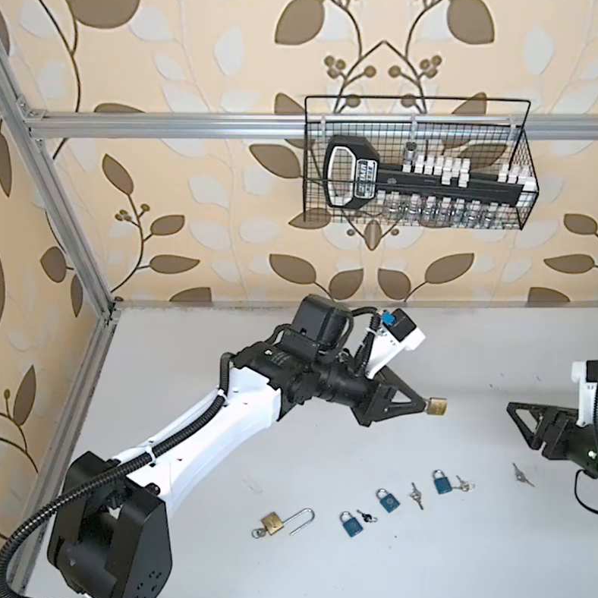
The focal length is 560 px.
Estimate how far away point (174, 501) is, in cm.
49.4
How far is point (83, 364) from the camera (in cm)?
119.4
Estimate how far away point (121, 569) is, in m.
0.459
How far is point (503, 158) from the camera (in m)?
0.977
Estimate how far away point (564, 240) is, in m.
1.134
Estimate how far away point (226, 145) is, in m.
0.985
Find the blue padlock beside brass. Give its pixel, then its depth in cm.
(353, 527), 90.4 cm
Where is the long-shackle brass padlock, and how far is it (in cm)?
(272, 524), 90.6 cm
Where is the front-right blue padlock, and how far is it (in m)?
(441, 485), 0.951 m
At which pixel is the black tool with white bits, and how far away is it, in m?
(354, 177), 0.863 m
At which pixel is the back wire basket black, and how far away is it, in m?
(436, 162), 0.831 m
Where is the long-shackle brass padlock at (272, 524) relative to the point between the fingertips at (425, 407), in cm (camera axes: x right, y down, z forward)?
-22.6, 20.0, 14.0
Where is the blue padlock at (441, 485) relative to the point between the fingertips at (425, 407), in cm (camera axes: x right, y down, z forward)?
5.7, 14.7, 18.6
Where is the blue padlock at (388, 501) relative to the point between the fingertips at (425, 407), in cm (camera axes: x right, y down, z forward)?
-3.6, 16.9, 16.6
